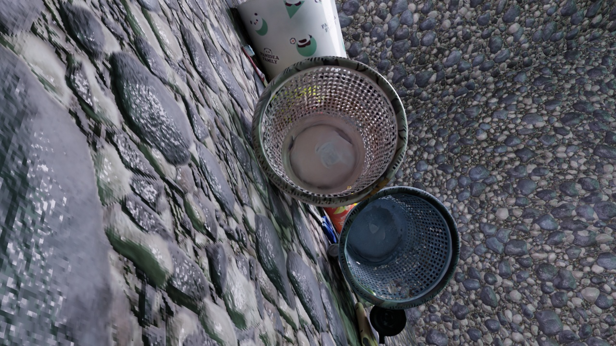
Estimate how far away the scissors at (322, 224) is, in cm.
93.1
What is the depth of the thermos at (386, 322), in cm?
94.4
